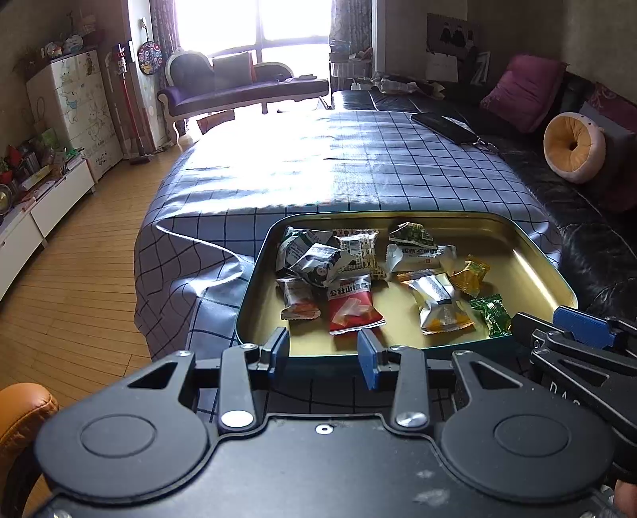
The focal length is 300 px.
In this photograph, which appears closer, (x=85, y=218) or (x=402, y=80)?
(x=85, y=218)

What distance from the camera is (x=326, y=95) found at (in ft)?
8.379

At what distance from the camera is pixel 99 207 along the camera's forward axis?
5.548 feet

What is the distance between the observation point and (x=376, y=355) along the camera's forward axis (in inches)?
3.92

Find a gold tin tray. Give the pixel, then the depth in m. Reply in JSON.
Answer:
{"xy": [530, 255], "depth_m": 0.285}

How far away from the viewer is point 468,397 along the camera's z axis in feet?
0.211

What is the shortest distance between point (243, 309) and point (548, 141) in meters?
1.470

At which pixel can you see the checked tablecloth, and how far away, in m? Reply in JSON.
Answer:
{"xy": [339, 175], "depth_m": 0.447}

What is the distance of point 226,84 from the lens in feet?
8.238

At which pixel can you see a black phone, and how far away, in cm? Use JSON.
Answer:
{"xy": [442, 126], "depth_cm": 59.6}

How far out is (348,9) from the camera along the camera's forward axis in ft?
6.648

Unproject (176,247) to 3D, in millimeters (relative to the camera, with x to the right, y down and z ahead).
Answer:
(-202, -18, 363)

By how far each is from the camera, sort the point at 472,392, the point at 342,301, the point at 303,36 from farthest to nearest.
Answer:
1. the point at 303,36
2. the point at 342,301
3. the point at 472,392

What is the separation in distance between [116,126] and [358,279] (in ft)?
10.103

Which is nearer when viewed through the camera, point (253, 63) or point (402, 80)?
point (402, 80)

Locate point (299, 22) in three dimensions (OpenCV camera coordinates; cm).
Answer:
(-28.2, -249.9, 235.5)

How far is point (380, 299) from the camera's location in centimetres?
28.6

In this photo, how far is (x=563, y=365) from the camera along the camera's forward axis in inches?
3.72

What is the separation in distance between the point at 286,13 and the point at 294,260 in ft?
10.718

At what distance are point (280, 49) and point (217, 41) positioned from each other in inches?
28.18
